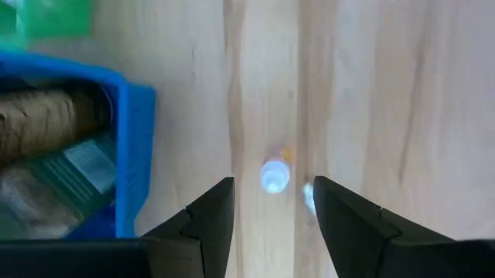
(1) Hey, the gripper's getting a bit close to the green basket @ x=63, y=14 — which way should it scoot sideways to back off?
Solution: right
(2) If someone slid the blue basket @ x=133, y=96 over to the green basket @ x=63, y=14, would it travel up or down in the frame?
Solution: up
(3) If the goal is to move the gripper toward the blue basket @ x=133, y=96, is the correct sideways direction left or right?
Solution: left
